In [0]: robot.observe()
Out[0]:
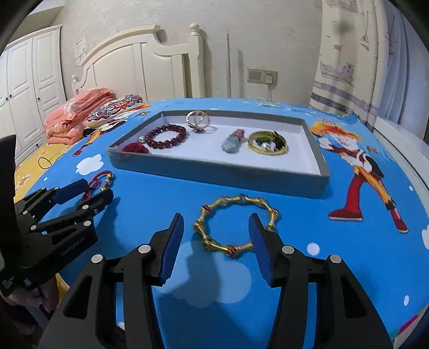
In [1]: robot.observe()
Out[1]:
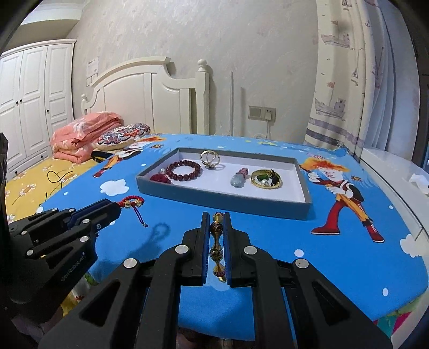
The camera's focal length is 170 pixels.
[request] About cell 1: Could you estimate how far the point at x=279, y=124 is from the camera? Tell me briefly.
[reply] Roughly 96.8cm.
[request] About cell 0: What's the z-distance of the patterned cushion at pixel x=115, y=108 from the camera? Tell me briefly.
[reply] Approximately 70.9cm.
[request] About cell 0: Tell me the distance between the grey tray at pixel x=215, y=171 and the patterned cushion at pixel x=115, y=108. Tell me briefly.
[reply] I get 83.9cm.
